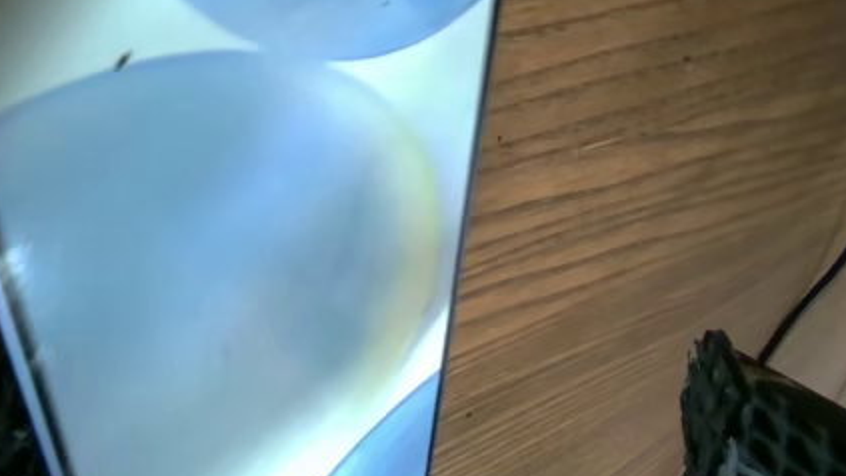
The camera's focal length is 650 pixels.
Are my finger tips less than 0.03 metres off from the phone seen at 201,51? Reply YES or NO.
NO
